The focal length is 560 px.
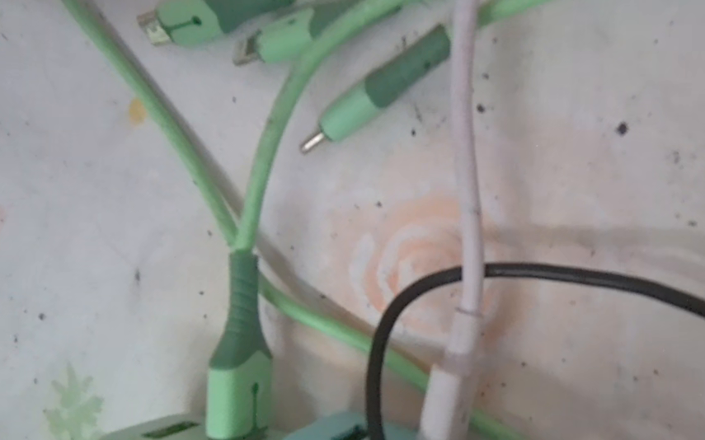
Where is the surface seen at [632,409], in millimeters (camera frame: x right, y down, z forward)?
(55, 35, 97)

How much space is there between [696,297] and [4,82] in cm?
18.7

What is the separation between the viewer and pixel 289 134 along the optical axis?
0.141 metres

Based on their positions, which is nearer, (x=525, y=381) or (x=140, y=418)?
(x=525, y=381)

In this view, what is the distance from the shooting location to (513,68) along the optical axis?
11.5cm

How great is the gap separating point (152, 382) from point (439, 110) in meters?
0.100

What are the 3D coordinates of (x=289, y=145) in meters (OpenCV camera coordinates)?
(-0.013, -0.015, 0.141)

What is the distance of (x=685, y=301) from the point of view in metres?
0.091

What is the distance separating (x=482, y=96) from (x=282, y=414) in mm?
84

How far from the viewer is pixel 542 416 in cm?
10.6

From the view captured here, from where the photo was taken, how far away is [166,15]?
151 mm

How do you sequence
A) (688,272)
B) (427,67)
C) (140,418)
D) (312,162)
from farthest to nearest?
(140,418)
(312,162)
(427,67)
(688,272)

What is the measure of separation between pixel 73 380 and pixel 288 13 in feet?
0.356

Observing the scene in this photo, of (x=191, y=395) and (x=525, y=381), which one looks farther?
(x=191, y=395)

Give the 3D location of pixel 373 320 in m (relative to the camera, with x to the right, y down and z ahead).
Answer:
(0.005, 0.022, 0.128)

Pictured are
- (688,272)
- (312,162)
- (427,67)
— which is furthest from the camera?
(312,162)

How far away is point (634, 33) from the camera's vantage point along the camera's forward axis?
0.103 metres

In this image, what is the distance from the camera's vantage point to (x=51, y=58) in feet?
0.591

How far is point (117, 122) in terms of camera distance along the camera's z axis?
0.551 ft

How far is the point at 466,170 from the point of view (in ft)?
0.360

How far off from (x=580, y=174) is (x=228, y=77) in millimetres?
88

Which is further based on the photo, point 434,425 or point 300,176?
point 300,176
